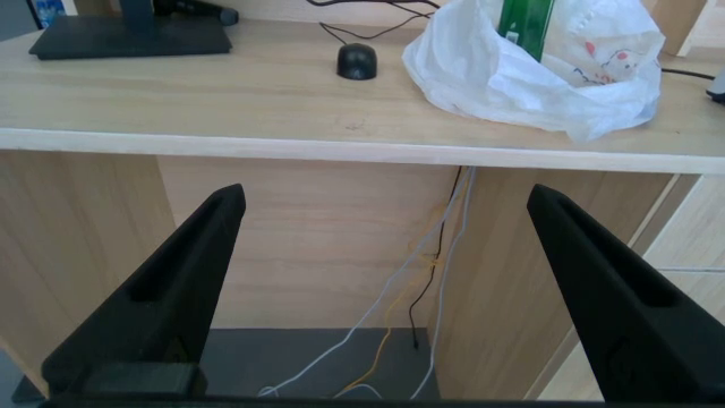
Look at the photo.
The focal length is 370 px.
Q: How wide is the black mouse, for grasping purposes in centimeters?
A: Roughly 4.8 cm.
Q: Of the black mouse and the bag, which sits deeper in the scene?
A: The black mouse is further.
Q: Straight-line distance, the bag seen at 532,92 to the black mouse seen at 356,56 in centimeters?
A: I get 23.0 cm.
